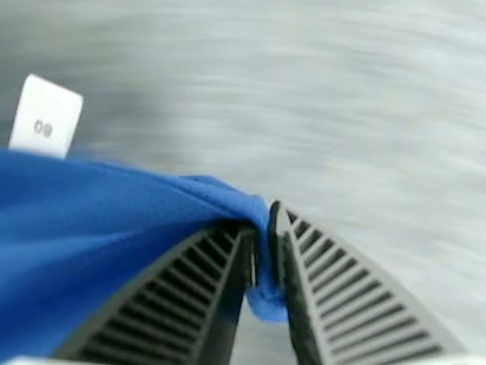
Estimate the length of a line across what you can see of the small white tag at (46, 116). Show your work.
Actual size ≈ 1.6 cm
Edges: (17, 110), (77, 124)
Size in pixels = √((77 - 17)² + (124 - 110)²) = 62 px
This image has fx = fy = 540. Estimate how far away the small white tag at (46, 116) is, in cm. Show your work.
Depth = focal length × actual size / size in pixels = 540 × 1.6 / 62 = 13.9 cm
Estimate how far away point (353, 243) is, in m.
0.158
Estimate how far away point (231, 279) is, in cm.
10.9
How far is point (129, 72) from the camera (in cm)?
14.8
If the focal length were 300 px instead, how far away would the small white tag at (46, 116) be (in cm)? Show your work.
Depth = focal length × actual size / size in pixels = 300 × 1.6 / 62 = 7.7 cm
